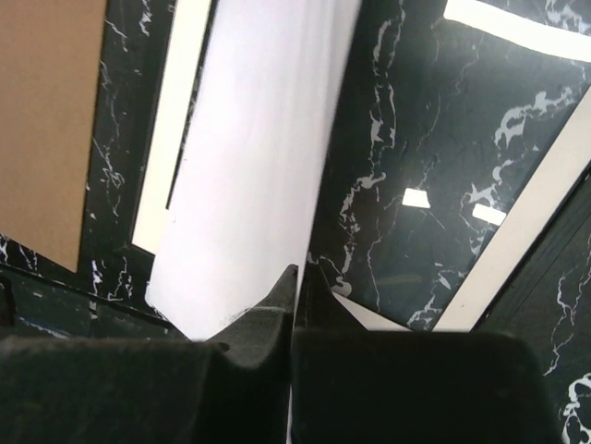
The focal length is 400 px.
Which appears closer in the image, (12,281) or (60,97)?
(60,97)

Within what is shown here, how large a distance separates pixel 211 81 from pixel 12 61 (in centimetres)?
19.8

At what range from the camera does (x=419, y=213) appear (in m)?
0.30

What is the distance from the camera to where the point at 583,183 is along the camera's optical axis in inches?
10.08

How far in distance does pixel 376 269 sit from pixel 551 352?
0.509ft

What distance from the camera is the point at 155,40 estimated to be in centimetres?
32.1

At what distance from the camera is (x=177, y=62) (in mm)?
319

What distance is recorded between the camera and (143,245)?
39.2 centimetres

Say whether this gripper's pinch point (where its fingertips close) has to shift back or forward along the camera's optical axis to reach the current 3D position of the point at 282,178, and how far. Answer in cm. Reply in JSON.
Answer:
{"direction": "forward", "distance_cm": 17.2}

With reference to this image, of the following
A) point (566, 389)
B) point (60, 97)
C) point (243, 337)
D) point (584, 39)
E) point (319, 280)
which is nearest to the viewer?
point (243, 337)

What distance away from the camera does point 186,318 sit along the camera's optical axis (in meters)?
0.41

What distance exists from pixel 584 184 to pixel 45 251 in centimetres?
50.4

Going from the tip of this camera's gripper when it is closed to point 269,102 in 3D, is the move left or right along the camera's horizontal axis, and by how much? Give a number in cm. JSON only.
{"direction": "left", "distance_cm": 2.2}

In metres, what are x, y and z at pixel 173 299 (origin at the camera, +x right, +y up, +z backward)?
(-0.121, -0.077, -0.406)

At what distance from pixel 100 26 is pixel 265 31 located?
14.4 cm

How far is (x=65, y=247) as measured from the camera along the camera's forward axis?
17.08 inches

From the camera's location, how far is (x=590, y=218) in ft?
0.86

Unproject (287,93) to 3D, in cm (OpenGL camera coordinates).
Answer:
(-0.5, 9.4, -29.6)

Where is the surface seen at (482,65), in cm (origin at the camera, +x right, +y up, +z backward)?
(12.2, 10.2, -25.3)

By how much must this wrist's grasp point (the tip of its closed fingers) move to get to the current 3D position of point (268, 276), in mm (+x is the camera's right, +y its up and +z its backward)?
(-26, -29, -208)

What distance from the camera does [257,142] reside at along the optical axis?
1.041 feet

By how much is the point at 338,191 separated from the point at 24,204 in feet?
1.10

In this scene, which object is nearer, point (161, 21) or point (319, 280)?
point (319, 280)

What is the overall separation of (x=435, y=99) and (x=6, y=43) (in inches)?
14.48

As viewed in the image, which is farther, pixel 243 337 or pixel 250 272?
pixel 250 272

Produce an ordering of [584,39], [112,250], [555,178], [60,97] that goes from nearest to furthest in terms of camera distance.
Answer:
[584,39] < [555,178] < [60,97] < [112,250]

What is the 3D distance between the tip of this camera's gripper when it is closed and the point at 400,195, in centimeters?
17.5
